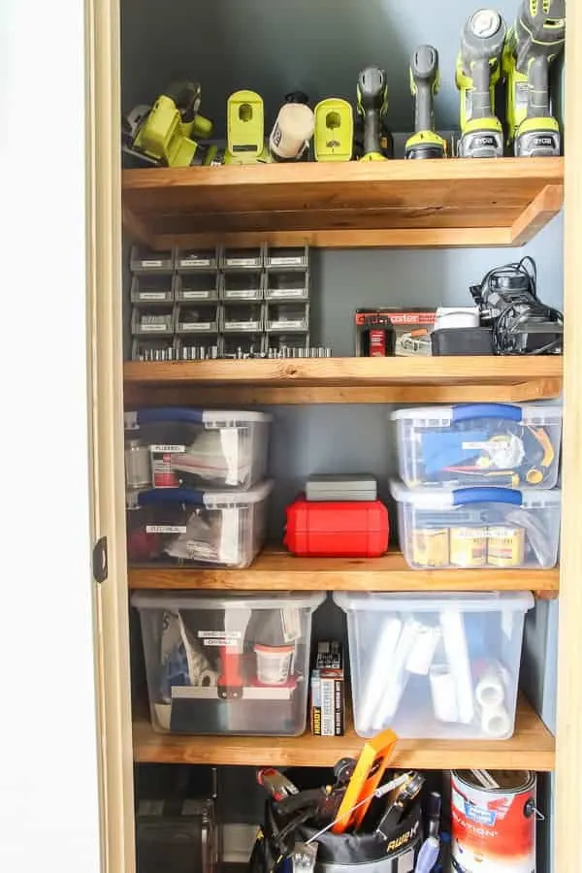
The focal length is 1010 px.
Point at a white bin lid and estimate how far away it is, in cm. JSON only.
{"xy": [436, 600], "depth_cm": 194.5}
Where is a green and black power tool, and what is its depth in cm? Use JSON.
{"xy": [481, 84], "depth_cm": 190.1}
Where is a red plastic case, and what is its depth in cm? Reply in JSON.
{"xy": [337, 529], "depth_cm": 198.9}
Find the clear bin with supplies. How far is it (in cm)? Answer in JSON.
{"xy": [435, 662], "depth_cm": 194.4}
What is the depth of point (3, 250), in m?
1.49
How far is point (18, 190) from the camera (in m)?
1.49
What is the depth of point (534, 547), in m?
1.91
